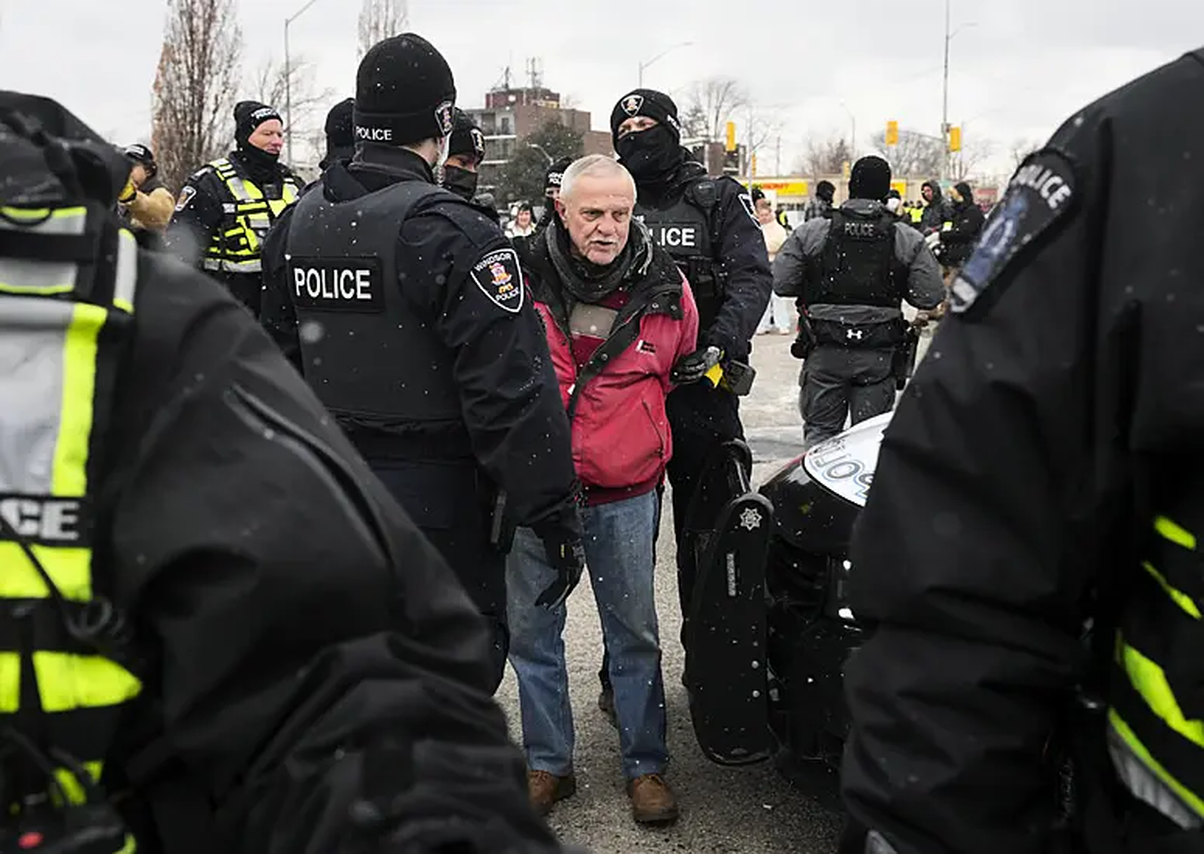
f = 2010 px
Question: How far does the black glove on officer near <561, 556> sit from the police officer near <431, 337>? Give it in m. Tell me briefly.
Answer: Close to 0.61m.

Question: Looking at the police officer near <431, 337>, how wide is it? Give it in m. Tell me briefly.
Answer: Around 0.53m, I'd say.

Question: How much is the width of the winter hat near <403, 92>? Give it in m. Answer in a sentence.
Answer: I'd put it at 0.23m.

Question: Estimate depth: the winter hat near <403, 92>. Give it in m. Tell me briefly.
Answer: Somewhere near 4.53m.

